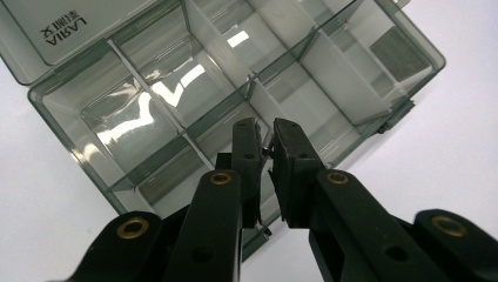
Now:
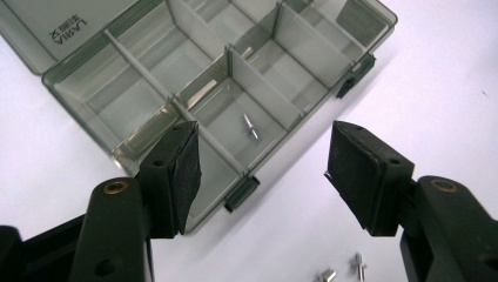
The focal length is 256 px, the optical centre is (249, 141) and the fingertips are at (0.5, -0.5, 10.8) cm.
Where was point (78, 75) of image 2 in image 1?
[71, 84]
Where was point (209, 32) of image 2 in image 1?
[230, 52]
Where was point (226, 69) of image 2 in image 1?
[244, 95]
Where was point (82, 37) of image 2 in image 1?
[80, 40]
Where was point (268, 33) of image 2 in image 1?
[295, 56]
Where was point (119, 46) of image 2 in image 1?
[122, 57]
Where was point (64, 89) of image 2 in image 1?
[53, 102]
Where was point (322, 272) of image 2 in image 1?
out of view
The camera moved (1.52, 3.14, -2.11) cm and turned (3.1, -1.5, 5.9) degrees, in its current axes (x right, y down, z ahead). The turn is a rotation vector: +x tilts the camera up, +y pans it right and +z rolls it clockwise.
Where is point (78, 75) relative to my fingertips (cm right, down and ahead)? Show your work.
Match in image 1: (71, 84)
Lens distortion: small
Corrected for the turn = (71, 84) rotated by (-3.1, 1.5, -5.9) degrees = (78, 117)
Disparity in y = 117 - 75 = 42 px
Pixels from centre = 117 - 141 = -24 px
Depth = (focal length · move down - pixels from centre · move ahead) / disparity = (256 · 3.14 - (-24) · (-2.11)) / 42 = (803.84 - 50.64) / 42 = 753.2 / 42 = 17.9 cm
Right of the camera = (x - centre x) · depth / focal length = (78 - 249) · 17.9 / 256 = -12.0 cm
Down from the camera = (y - centre y) · depth / focal length = (75 - 141) · 17.9 / 256 = -4.6 cm
Offset = (right, down, depth) - fingertips = (-12.0, -4.6, 17.9) - (0.5, -0.5, 10.8) = (-12.5, -4.1, 7.1) cm
Would the fingertips close on that exact spot? no
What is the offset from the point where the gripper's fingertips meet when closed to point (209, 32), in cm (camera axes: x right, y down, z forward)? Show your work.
Match in image 1: (230, 52)
Lens distortion: small
Corrected for the turn = (230, 52) rotated by (-3.1, 1.5, -5.9) degrees = (229, 69)
Disparity in y = 69 - 32 = 37 px
Pixels from centre = 69 - 141 = -72 px
Depth = (focal length · move down - pixels from centre · move ahead) / disparity = (256 · 3.14 - (-72) · (-2.11)) / 37 = (803.84 - 151.92) / 37 = 651.92 / 37 = 17.6 cm
Right of the camera = (x - centre x) · depth / focal length = (209 - 249) · 17.6 / 256 = -2.8 cm
Down from the camera = (y - centre y) · depth / focal length = (32 - 141) · 17.6 / 256 = -7.5 cm
Offset = (right, down, depth) - fingertips = (-2.8, -7.5, 17.6) - (0.5, -0.5, 10.8) = (-3.3, -7.0, 6.8) cm
Would the fingertips close on that exact spot? no
